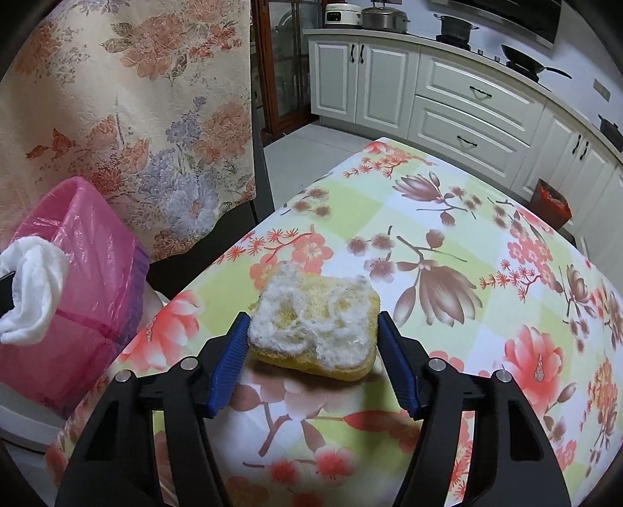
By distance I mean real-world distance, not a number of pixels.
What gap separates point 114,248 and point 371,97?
1.58m

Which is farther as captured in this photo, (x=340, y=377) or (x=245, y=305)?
(x=245, y=305)

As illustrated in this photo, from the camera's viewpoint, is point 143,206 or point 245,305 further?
point 143,206

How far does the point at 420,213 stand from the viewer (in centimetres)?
19.5

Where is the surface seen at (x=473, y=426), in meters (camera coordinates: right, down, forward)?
(0.095, 0.099, 0.091)

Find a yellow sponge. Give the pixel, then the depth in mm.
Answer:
(315, 328), 109 mm

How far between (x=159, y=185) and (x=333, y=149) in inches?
52.19

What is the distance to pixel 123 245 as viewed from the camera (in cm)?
18.1

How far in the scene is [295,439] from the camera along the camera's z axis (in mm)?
100

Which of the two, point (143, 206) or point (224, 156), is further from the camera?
point (224, 156)

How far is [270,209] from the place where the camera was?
649 millimetres

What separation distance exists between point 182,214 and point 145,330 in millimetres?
274

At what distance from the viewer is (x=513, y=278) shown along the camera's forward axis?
150mm

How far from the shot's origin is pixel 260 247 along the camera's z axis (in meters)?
0.18

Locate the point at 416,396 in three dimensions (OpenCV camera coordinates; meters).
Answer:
(0.034, 0.046, 0.065)

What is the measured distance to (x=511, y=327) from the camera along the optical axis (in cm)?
12.6

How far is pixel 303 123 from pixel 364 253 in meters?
1.88

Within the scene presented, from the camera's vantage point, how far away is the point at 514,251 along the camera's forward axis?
0.17 m
